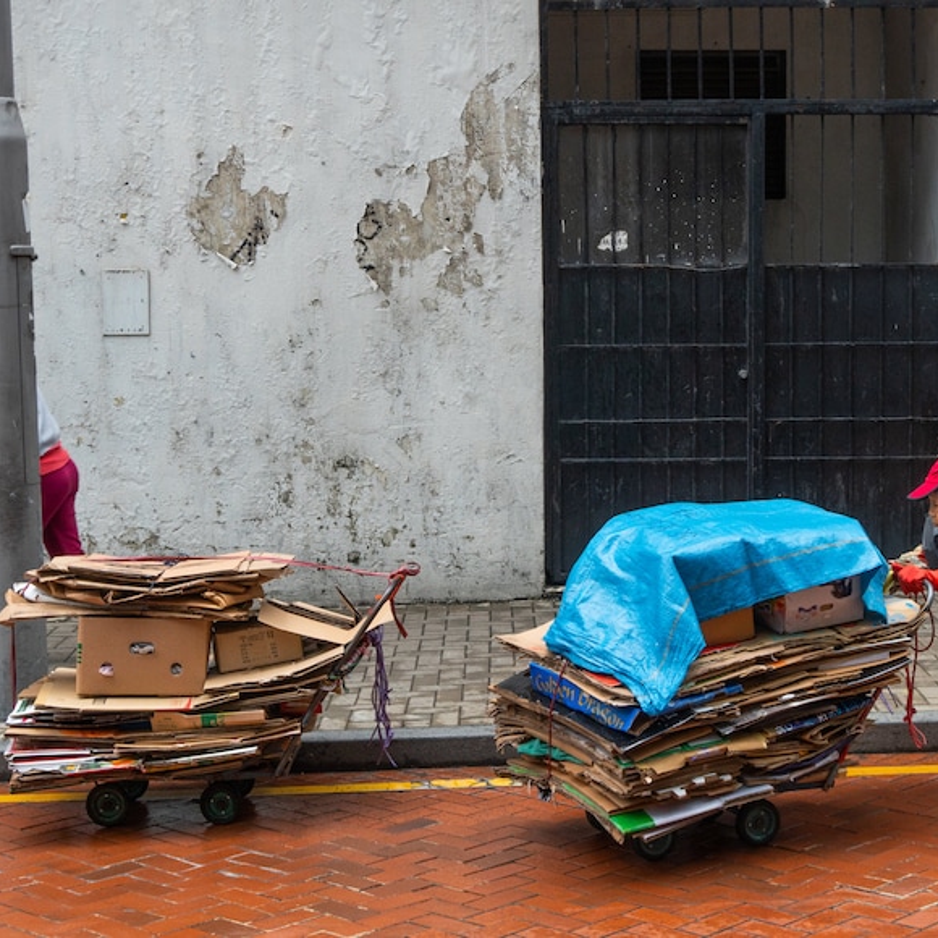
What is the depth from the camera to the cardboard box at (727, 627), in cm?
566.6
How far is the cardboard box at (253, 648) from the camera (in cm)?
621.1
